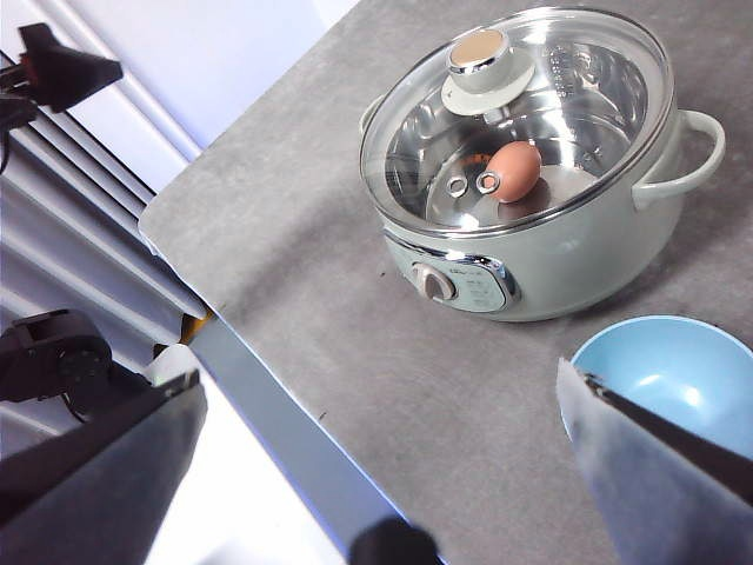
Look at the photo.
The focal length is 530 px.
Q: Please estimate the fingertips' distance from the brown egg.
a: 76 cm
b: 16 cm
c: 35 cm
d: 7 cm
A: c
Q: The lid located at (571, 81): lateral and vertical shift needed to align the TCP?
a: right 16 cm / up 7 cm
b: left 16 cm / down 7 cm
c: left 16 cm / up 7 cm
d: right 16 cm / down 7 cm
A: a
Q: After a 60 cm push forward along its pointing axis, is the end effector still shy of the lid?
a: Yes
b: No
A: b
